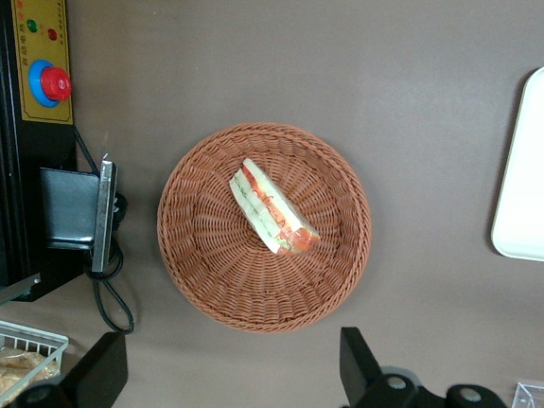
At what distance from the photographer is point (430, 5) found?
0.484 metres

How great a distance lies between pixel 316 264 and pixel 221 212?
0.521 ft

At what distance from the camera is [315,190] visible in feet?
1.706

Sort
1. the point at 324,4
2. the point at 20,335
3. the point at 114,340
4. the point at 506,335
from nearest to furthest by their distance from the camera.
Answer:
the point at 114,340, the point at 324,4, the point at 506,335, the point at 20,335

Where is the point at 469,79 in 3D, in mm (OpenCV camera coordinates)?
(270, -170, 493)

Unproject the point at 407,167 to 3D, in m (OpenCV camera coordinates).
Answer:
(0.194, -0.053, 0.519)

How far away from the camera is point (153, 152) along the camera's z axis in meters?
0.553

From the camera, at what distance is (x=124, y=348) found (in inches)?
5.64

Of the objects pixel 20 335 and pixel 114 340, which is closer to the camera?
pixel 114 340

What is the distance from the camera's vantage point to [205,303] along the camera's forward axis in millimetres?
527

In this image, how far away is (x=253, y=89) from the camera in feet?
1.720

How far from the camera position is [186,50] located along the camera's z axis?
52.5 cm

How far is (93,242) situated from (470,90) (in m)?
0.567

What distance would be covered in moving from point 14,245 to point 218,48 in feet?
1.196

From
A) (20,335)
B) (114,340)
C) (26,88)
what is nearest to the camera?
(114,340)

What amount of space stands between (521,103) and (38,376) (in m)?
0.819

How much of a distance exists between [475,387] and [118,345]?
0.395 feet

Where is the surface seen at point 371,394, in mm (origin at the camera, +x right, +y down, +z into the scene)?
(28, 53, 99)

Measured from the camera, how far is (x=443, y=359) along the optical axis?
0.558 m

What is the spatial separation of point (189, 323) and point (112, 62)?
0.413 metres

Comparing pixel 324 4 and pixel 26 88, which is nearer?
pixel 26 88

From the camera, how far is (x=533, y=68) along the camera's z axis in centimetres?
48.2

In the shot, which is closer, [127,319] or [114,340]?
[114,340]
